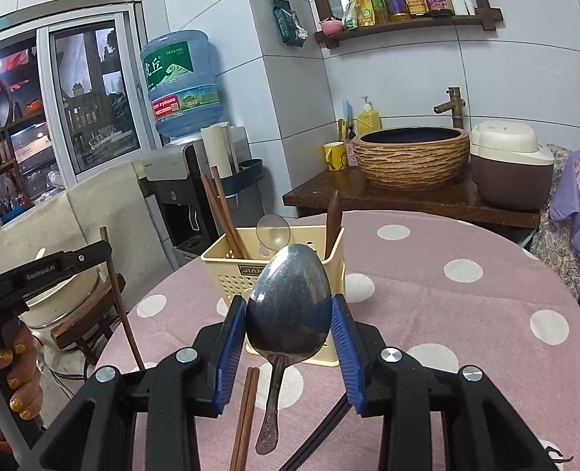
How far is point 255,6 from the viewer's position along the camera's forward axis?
0.703 meters

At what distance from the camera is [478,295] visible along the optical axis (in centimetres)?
33.6

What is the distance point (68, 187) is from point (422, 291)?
3.654 feet

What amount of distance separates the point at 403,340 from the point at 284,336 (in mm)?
257

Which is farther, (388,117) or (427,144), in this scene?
(388,117)

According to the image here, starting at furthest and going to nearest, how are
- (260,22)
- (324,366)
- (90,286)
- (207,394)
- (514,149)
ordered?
1. (260,22)
2. (90,286)
3. (514,149)
4. (324,366)
5. (207,394)

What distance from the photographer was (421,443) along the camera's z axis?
0.045m

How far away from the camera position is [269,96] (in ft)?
2.770

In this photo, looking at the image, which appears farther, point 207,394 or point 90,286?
point 90,286

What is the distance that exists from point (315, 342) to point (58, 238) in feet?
3.435

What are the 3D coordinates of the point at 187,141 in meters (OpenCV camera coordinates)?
(-0.331, -0.304, 0.825)

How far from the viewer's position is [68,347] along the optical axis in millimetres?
505

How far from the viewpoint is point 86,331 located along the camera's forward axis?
45.7 cm

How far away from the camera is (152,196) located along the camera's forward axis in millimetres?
1041

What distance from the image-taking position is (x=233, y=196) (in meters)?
0.898

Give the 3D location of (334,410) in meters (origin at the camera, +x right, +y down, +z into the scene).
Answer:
(0.046, 0.180, 0.244)

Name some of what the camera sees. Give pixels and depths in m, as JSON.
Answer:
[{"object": "large metal spoon", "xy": [288, 306], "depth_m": 0.116}, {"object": "table", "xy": [469, 347], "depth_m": 0.266}, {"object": "caddy", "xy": [238, 275], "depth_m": 0.277}]

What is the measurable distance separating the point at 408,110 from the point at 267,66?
1.863 feet
